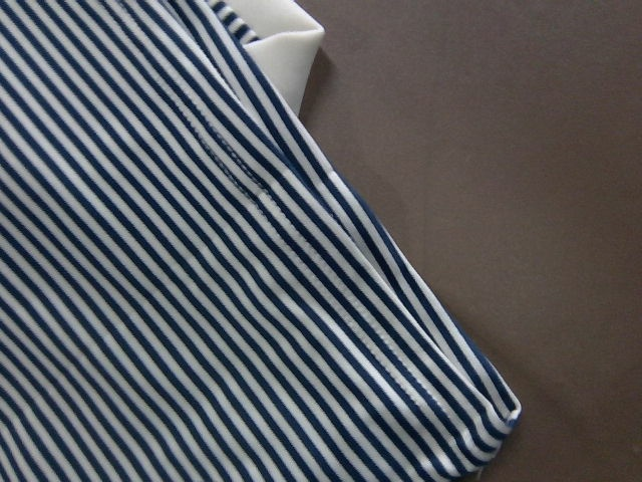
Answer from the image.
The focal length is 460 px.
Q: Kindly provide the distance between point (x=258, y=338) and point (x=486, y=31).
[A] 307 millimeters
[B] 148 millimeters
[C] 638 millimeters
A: [B] 148 millimeters
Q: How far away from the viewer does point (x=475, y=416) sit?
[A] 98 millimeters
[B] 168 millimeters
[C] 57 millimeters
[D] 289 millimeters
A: [B] 168 millimeters
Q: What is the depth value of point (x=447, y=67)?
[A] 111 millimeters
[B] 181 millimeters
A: [B] 181 millimeters
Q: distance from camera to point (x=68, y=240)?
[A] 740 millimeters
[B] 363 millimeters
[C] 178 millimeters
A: [C] 178 millimeters
